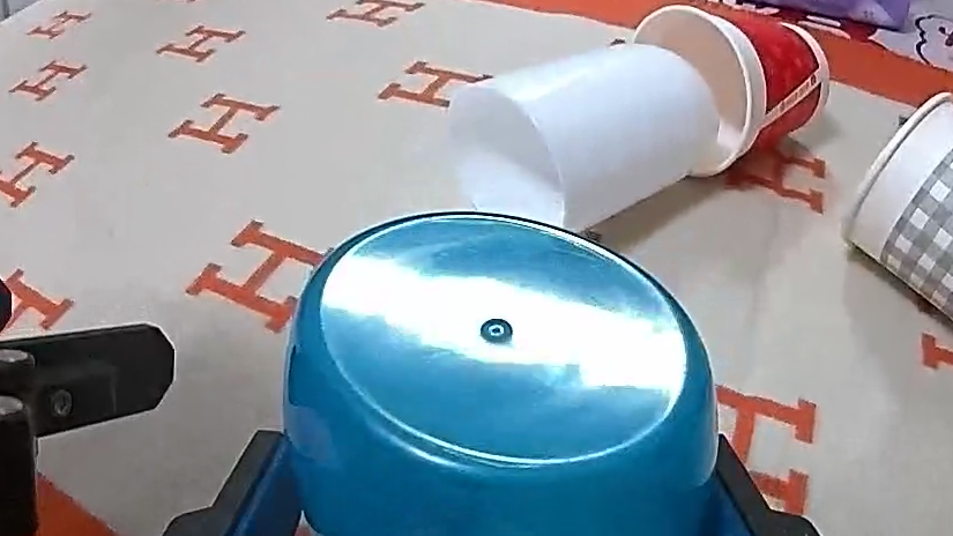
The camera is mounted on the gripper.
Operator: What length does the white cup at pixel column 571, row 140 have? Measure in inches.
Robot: 4.2
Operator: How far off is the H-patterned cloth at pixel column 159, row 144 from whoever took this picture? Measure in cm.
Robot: 32.7
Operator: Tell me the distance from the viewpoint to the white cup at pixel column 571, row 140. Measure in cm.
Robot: 23.3
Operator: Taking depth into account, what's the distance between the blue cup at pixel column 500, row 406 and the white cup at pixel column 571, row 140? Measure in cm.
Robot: 15.7
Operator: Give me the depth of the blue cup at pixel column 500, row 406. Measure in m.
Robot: 0.091
